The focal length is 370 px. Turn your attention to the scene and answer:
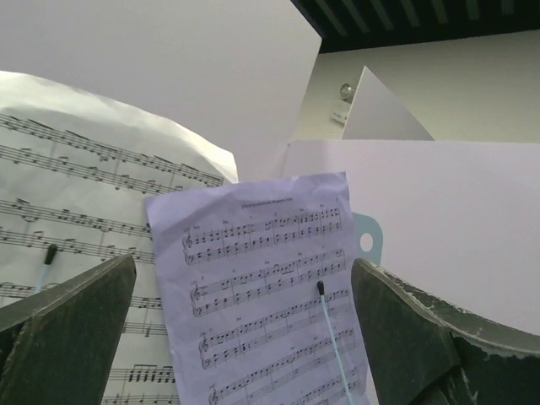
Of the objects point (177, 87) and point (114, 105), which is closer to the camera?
point (114, 105)

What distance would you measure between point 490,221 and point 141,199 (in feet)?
1.872

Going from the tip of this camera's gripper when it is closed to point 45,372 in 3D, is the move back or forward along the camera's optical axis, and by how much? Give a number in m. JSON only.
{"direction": "back", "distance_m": 0.063}

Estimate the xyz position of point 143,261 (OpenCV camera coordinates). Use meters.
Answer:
(-0.096, 0.045, 0.272)

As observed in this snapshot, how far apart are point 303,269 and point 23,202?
0.249 m

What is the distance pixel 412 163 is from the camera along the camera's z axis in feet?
2.341

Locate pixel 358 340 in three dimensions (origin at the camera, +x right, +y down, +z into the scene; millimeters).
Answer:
(99, 155, 411)

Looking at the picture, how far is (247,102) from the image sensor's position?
80.8 centimetres

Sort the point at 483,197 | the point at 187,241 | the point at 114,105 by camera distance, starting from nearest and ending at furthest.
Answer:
the point at 114,105, the point at 187,241, the point at 483,197

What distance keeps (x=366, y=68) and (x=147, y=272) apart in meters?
1.017

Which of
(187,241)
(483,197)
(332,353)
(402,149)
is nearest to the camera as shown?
(187,241)

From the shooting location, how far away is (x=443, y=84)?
90.38 inches

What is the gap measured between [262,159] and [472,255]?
480 millimetres

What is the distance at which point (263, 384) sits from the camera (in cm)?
34.0

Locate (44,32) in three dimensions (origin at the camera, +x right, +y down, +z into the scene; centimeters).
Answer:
(-31.8, -24.0, 50.1)

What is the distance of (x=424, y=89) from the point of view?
2360mm

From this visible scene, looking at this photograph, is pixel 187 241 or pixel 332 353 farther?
pixel 332 353

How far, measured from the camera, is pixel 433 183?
678 millimetres

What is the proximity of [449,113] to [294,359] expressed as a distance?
2.256 m

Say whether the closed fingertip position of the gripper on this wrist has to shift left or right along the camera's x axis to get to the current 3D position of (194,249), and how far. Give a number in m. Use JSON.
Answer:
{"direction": "left", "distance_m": 0.050}

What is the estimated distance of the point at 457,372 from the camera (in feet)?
0.231

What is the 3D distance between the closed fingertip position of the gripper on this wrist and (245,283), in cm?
18.7

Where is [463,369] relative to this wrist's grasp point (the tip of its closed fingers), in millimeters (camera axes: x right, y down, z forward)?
(47, 6, -80)

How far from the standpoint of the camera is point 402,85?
2.461 m

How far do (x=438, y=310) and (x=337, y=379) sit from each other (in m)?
0.346

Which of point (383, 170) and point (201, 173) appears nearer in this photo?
point (201, 173)

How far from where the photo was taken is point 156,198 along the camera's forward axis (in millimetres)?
280
